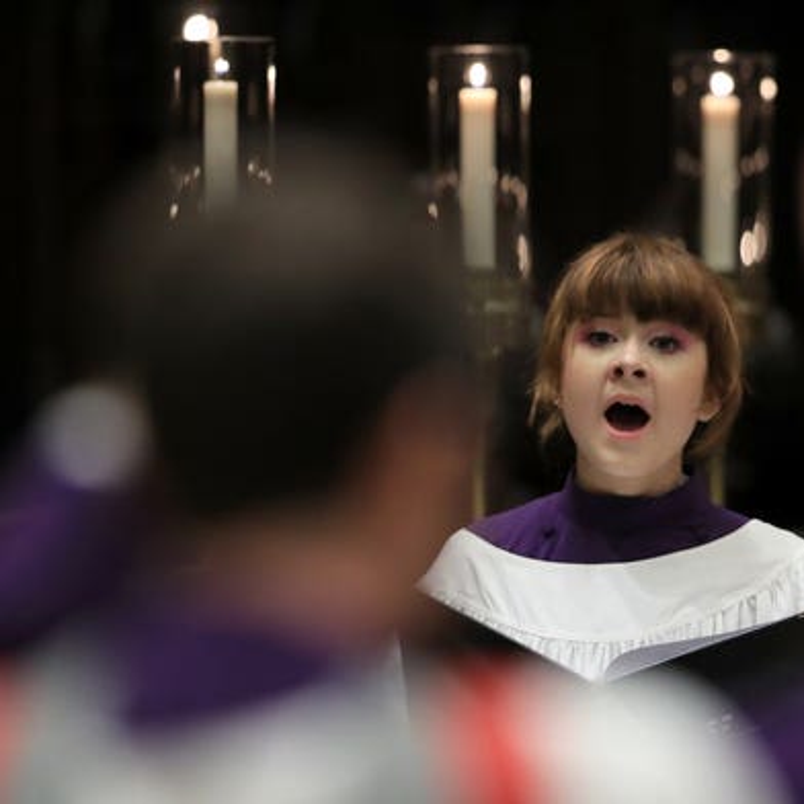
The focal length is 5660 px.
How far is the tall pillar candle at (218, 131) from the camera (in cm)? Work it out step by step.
Edges: (220, 59), (220, 202)
Real size ≈ 19.2 cm
Size in pixels = 202 − 59 = 143 px
Distance = focal length × real size / size in pixels = 5660 × 19.2 / 143 = 759.9 cm
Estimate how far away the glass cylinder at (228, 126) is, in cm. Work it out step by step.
Edges: (223, 35), (219, 202)
Real size ≈ 22.6 cm
Size in pixels = √((223 − 219)² + (202 − 35)²) = 167 px
Distance = focal length × real size / size in pixels = 5660 × 22.6 / 167 = 766.0 cm
